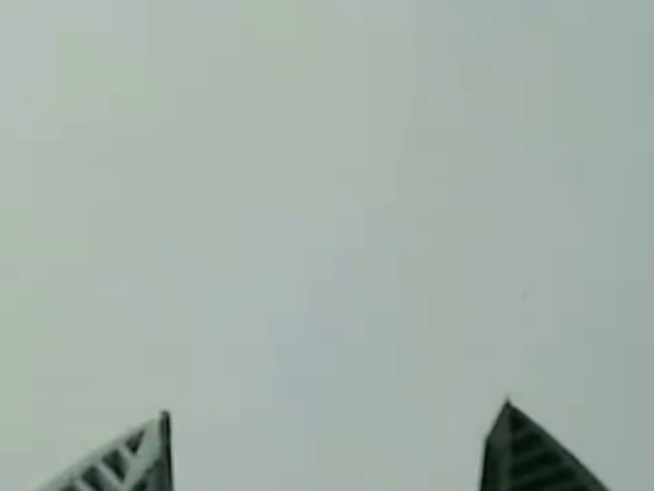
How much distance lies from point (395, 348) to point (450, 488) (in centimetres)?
8.5

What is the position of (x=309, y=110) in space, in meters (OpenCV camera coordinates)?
(-0.010, -0.072, 0.477)

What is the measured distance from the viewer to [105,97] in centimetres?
48.7

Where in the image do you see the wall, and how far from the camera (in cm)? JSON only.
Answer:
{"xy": [330, 105], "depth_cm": 47.6}

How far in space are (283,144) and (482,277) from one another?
12.8 centimetres

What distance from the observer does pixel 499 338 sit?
48.2cm

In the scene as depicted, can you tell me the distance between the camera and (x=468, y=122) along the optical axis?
47.0 centimetres

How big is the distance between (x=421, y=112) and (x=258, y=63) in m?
0.090

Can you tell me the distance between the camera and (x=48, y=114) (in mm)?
492

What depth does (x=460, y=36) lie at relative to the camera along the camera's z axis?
0.465m

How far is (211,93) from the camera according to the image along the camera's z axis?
1.578 ft

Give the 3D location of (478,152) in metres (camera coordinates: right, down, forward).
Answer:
(0.079, -0.048, 0.471)

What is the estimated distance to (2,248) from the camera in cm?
50.5

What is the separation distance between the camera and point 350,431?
0.497m

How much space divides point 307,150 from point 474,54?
0.099 metres
